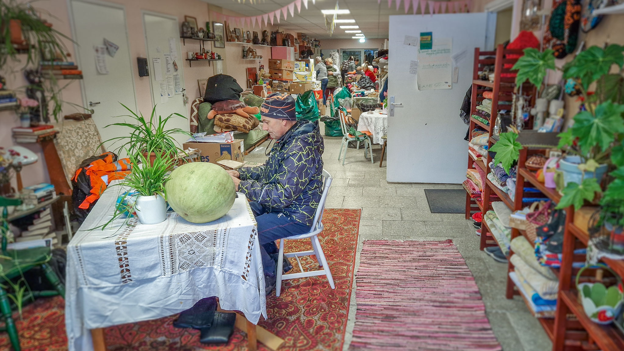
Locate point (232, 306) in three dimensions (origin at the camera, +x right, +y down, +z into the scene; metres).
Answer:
(-0.38, 0.64, 2.06)

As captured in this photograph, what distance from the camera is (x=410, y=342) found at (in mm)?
2213

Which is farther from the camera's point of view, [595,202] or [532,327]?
[532,327]

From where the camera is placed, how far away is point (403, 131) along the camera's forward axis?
471cm

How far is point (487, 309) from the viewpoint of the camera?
2463mm

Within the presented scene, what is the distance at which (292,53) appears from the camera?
1038cm

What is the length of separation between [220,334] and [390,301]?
3.34ft

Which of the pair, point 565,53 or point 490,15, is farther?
point 490,15

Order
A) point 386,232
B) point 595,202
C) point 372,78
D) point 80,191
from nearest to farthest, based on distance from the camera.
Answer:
point 595,202, point 80,191, point 386,232, point 372,78

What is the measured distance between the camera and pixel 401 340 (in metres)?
2.22

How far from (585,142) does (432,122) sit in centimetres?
296

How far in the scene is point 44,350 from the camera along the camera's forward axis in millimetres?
1776

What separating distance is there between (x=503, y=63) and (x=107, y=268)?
2621 millimetres

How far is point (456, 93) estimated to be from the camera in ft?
14.5

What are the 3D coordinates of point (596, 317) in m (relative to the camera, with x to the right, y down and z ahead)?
(1.15, 0.57, 1.71)

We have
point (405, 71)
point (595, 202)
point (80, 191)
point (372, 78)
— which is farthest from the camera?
point (372, 78)

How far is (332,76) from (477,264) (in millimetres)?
8967

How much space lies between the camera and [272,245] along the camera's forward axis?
9.12ft

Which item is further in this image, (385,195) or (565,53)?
(385,195)

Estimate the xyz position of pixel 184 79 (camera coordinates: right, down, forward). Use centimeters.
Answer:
(-154, -115, 510)

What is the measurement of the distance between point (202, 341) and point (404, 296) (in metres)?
1.22

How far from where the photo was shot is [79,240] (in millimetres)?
1764

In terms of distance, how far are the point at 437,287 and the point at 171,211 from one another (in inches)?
67.1
